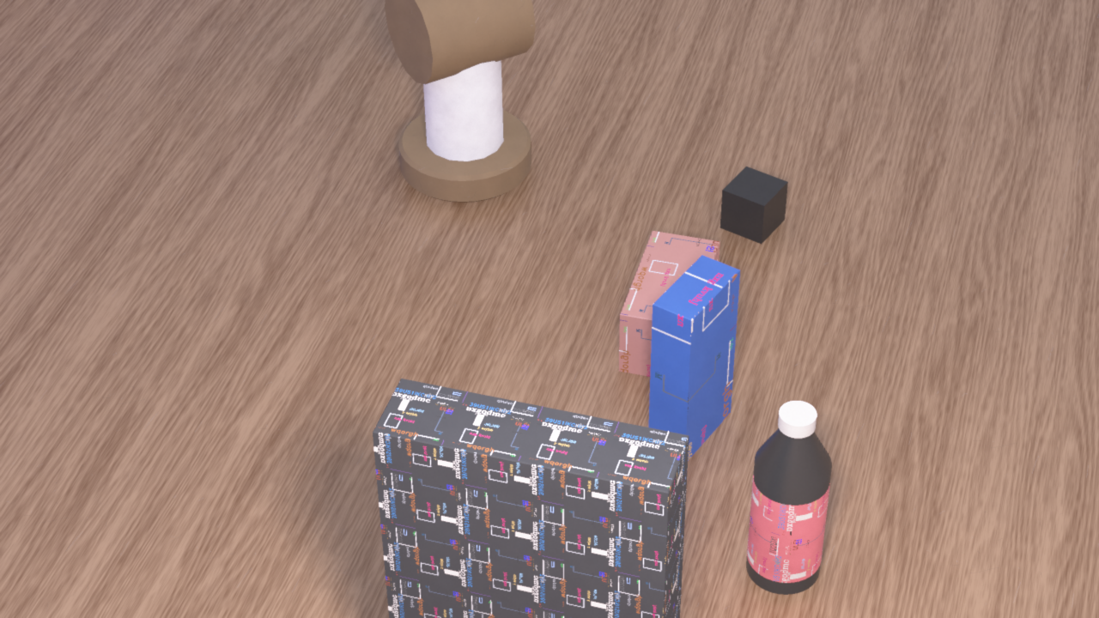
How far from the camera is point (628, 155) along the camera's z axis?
217.1 centimetres

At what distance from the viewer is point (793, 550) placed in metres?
1.652

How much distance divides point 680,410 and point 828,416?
6.56 inches

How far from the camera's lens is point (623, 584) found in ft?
4.643

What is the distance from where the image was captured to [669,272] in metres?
1.903

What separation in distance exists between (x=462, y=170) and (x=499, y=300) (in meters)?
0.180

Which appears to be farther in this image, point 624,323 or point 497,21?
point 497,21

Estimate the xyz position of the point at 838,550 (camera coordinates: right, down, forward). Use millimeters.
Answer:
(249, 208, 1725)

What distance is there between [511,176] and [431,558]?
727mm

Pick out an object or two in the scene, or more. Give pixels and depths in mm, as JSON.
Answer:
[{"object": "cube", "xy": [753, 204], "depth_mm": 2027}, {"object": "bottle", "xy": [789, 504], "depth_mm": 1617}]

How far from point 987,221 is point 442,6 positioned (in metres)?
0.606

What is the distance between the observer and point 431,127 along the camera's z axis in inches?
82.67

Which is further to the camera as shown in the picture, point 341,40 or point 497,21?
point 341,40

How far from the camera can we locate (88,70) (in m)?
2.308

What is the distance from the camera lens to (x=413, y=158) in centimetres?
211.1

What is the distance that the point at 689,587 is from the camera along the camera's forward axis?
5.557 ft

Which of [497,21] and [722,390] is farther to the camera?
[497,21]

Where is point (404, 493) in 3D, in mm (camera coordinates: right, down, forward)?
(-103, 131, 1422)
